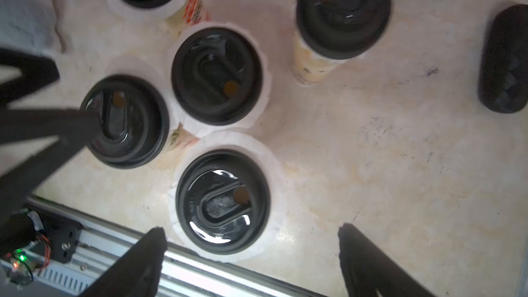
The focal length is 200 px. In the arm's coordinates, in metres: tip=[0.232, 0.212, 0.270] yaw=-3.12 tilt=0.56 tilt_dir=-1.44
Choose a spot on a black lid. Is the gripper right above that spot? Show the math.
Black lid: at (222, 201)
Going straight down, the gripper lands at: (257, 202)
Gap right in the image ~ -0.031 m
Gap up in the image ~ 0.000 m
Image right, in the arm's axes = (cos(yaw), sin(yaw)) = (cos(-3.12), sin(-3.12)) = (-1.000, -0.022)
Image up, in the arm's axes = (-sin(yaw), cos(yaw)) = (0.022, -1.000)
Move = gap right * image right + gap up * image up = -0.031 * (-1.000, -0.022) + 0.000 * (0.022, -1.000) = (0.031, 0.001) m
Goal = tip + move = (0.232, 0.212) + (0.031, 0.001) = (0.263, 0.213) m
Distance to move = sqrt(0.031**2 + 0.001**2) = 0.031 m
Lined up (within 0.02 m)? 0.031 >= 0.02, so no
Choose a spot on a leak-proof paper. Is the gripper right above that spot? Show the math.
Leak-proof paper: at (266, 156)
Going straight down, the gripper lands at: (257, 202)
Gap right in the image ~ 0.008 m
Gap up in the image ~ 0.037 m
Image right, in the arm's axes = (cos(yaw), sin(yaw)) = (cos(-3.12), sin(-3.12)) = (-1.000, -0.022)
Image up, in the arm's axes = (-sin(yaw), cos(yaw)) = (0.022, -1.000)
Move = gap right * image right + gap up * image up = 0.008 * (-1.000, -0.022) + 0.037 * (0.022, -1.000) = (-0.007, -0.037) m
Goal = tip + move = (0.232, 0.212) + (-0.007, -0.037) = (0.225, 0.175) m
Distance to move = sqrt((-0.007)**2 + (-0.037)**2) = 0.038 m
Lined up (within 0.02 m)? 0.038 >= 0.02, so no
